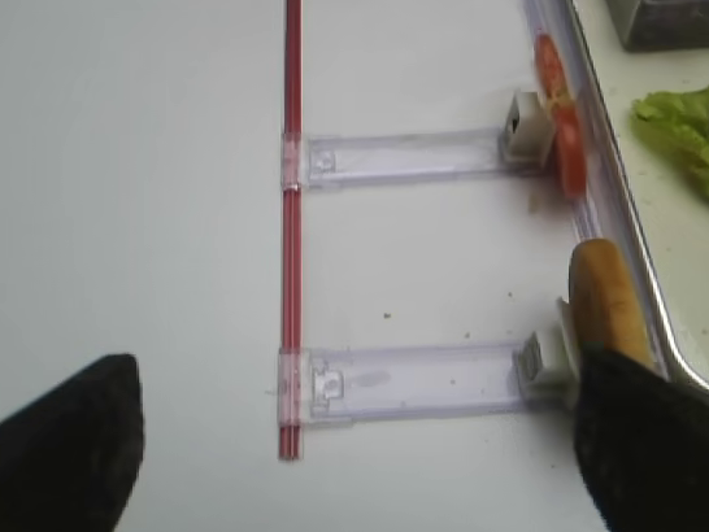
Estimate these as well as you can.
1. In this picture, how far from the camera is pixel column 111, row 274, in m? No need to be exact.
Somewhere near 0.36 metres.
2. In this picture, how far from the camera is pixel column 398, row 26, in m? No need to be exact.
Somewhere near 0.43 metres.
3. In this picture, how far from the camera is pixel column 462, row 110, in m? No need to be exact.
Somewhere near 0.40 metres.
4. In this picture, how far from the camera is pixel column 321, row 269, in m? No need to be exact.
Somewhere near 0.35 metres.
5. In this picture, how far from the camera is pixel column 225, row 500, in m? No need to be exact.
Somewhere near 0.30 metres.
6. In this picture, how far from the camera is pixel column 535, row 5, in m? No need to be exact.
Somewhere near 0.43 metres.
